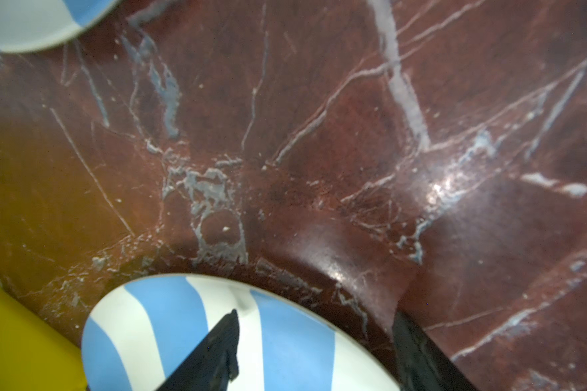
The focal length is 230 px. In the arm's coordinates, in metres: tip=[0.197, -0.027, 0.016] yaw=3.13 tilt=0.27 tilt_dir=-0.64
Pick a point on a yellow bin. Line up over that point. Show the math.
Yellow bin: at (47, 362)
Going straight down, the gripper lands at: (315, 307)
Offset right in the image ≈ -0.169 m
Offset up in the image ≈ -0.061 m
Image right, in the arm's axes = (cos(yaw), sin(yaw)) = (cos(3.13), sin(3.13)) = (-1.000, 0.012)
Image up, in the arm's axes = (-sin(yaw), cos(yaw)) = (-0.012, -1.000)
Move = offset right × image right + offset up × image up = -0.169 × (-1.000, 0.012) + (-0.061) × (-0.012, -1.000) = (0.170, 0.059) m
New position = tip + move = (0.197, -0.027) + (0.170, 0.059) = (0.367, 0.032) m
Length of the move = √(0.170² + 0.059²) = 0.180 m
Lined up to begin with (within 0.02 m)? 0.180 ≥ 0.02, so no
